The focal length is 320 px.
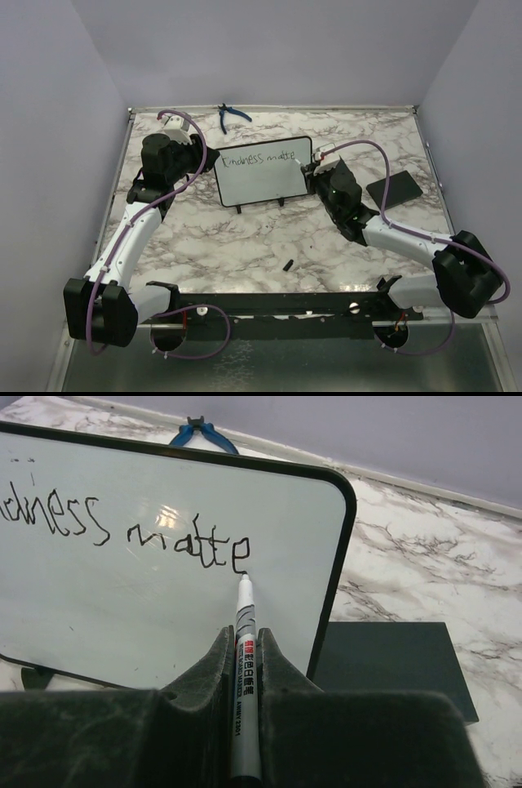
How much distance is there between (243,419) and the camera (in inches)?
21.14

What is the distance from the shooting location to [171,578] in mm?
211

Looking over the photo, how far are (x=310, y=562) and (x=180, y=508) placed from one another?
81 mm

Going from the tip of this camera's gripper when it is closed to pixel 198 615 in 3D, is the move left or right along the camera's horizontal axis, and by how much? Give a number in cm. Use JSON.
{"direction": "left", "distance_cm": 3.9}

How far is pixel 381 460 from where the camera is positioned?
502 mm

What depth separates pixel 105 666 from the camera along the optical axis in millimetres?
274

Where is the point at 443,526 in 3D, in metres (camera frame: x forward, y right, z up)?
(0.444, 0.252, 0.096)

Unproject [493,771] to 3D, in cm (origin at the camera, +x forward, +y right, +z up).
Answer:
(27.8, 20.2, -15.5)

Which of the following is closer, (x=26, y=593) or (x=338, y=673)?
(x=26, y=593)

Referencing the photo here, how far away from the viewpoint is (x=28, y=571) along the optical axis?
23.6cm

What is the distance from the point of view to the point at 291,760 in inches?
1.19

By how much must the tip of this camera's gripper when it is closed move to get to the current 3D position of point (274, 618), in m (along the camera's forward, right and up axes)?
(0.059, 0.013, 0.004)

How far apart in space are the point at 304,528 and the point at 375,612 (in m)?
0.224

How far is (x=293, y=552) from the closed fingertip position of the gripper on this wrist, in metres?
0.058

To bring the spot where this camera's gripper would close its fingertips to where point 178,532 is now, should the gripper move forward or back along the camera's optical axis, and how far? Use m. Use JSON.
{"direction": "forward", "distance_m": 0.043}

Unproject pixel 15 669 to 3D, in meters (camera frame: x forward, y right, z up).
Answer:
(0.312, -0.246, -0.075)

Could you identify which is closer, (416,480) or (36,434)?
(36,434)

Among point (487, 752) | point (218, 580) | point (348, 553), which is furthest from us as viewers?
point (348, 553)

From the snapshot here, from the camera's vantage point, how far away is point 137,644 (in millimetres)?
251

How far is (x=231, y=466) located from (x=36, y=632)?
23.1 centimetres

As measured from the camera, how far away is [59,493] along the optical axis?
0.196 m

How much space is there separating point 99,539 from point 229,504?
95mm

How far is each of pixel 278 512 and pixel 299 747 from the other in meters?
0.152

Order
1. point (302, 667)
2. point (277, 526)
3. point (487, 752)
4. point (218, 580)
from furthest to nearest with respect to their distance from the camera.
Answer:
point (487, 752), point (302, 667), point (218, 580), point (277, 526)

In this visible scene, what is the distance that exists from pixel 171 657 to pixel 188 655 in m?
0.016

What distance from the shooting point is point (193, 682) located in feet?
0.284

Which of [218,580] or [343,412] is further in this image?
[343,412]
